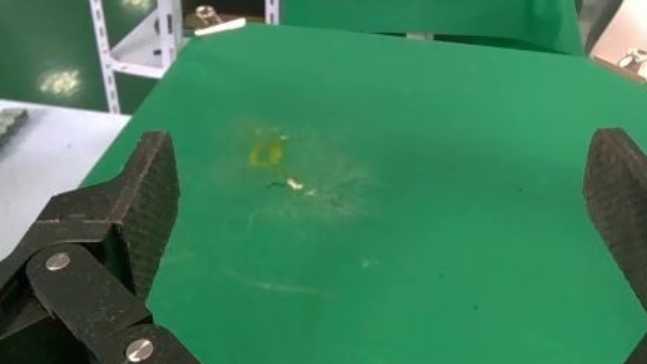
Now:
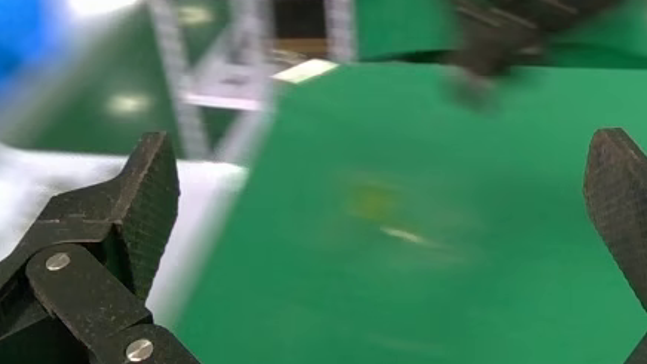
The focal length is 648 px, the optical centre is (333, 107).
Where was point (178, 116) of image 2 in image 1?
[103, 86]
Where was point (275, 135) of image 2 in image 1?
[177, 84]
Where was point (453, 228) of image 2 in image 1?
[351, 182]
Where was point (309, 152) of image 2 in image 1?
[215, 102]
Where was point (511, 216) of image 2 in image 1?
[410, 175]
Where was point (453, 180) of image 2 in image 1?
[357, 138]
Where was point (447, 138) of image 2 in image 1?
[357, 100]
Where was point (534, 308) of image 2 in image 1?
[421, 261]
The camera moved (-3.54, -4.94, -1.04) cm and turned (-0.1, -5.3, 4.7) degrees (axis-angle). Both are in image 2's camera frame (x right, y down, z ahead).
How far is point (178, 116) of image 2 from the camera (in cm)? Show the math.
In image 1: (103, 86)
Lens distortion: small
Without the rotation = (103, 86) rotated by (0.1, 5.3, -4.7) degrees = (168, 101)
Shift in y = 101 - 116 = -15 px
Pixels from centre = 101 - 107 = -6 px
Depth = (focal length * move down - pixels from centre * move ahead) / shift = (648 * (-4.94) - (-6) * (-1.04)) / (-15) = (-3201.12 - 6.24) / (-15) = -3207.36 / (-15) = 213.8 cm
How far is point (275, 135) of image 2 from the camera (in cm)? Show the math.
In image 1: (177, 84)
Lens distortion: small
Without the rotation = (177, 84) rotated by (0.1, 5.3, -4.7) degrees = (238, 93)
Shift in y = 93 - 135 = -42 px
Pixels from centre = 93 - 107 = -14 px
Depth = (focal length * move down - pixels from centre * move ahead) / shift = (648 * (-4.94) - (-14) * (-1.04)) / (-42) = (-3201.12 - 14.56) / (-42) = -3215.68 / (-42) = 76.6 cm
